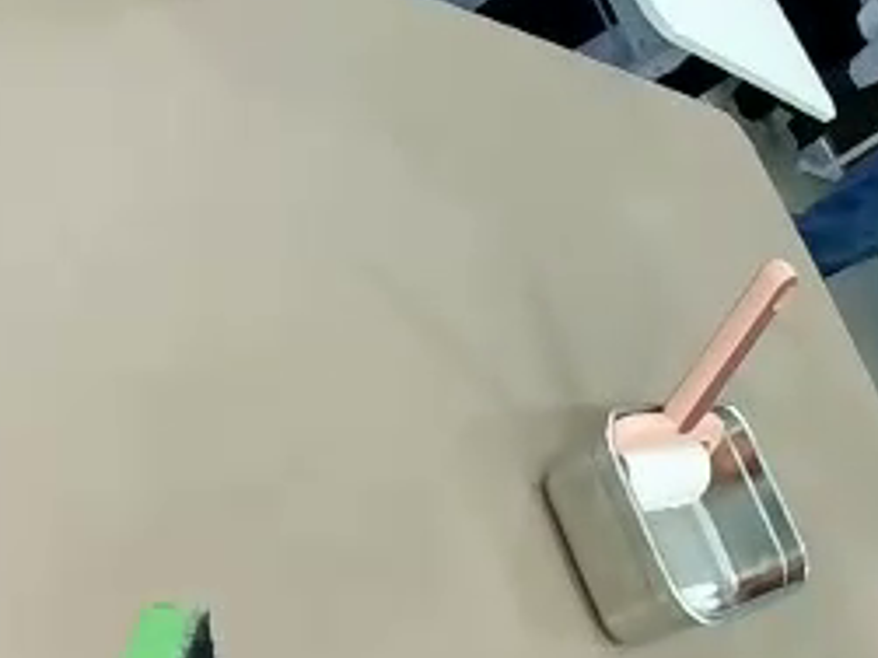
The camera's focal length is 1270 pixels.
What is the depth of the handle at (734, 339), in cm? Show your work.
True size ≈ 10.9 cm
Edge pixels: (676, 425), (786, 263)
Apparent size = √((786 - 676)² + (425 - 263)²) = 196 px
Distance = focal length × true size / apparent size = 1270 × 10.9 / 196 = 70.6 cm
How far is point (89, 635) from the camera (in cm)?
40.5
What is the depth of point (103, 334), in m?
0.482
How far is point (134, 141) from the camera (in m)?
0.553
